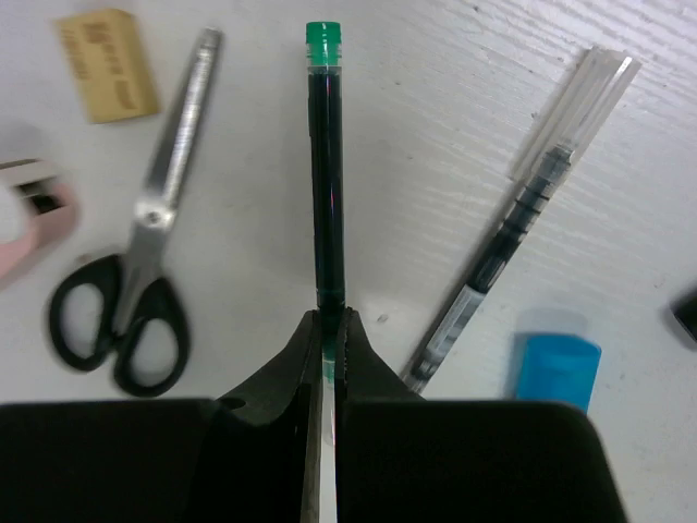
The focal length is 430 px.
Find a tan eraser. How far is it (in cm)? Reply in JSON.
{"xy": [107, 64], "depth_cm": 13.8}
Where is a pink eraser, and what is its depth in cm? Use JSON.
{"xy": [27, 213], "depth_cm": 14.9}
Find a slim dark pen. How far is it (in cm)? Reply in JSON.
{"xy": [325, 163], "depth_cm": 12.1}
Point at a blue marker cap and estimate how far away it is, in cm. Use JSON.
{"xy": [558, 372], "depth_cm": 15.5}
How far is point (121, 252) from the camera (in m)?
0.177
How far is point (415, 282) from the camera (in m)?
0.165
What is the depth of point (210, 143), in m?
0.155
